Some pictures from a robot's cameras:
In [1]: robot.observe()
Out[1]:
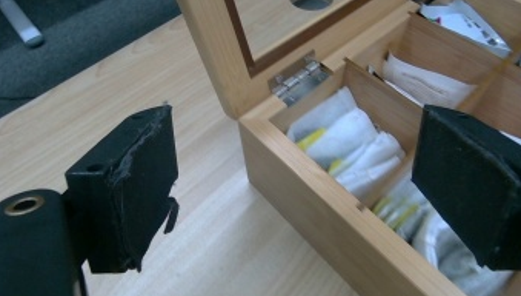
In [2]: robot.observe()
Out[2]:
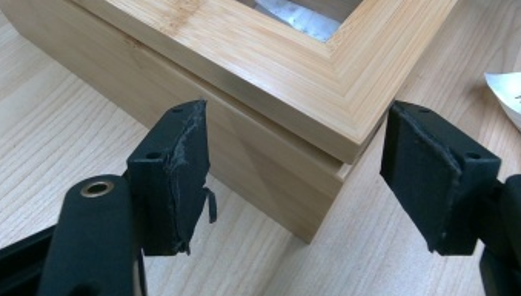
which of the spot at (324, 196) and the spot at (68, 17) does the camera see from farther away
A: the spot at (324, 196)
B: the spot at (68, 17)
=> B: the spot at (68, 17)
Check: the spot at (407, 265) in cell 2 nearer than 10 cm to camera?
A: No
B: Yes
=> A: No
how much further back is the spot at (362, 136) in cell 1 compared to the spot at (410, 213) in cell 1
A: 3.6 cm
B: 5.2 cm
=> A: 3.6 cm
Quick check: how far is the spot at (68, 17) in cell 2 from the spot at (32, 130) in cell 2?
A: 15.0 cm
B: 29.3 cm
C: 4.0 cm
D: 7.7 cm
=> D: 7.7 cm
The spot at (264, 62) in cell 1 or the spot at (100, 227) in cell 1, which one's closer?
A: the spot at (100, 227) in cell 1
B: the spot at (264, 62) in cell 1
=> A: the spot at (100, 227) in cell 1
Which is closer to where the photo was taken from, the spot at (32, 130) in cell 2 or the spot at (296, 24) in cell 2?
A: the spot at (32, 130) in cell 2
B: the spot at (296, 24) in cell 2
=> B: the spot at (296, 24) in cell 2
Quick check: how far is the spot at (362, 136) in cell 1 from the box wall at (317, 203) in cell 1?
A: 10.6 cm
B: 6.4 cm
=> B: 6.4 cm
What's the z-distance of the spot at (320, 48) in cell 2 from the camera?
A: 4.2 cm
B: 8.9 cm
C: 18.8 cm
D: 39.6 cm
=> B: 8.9 cm
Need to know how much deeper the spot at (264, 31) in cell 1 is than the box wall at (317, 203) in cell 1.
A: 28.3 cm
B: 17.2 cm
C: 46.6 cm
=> B: 17.2 cm
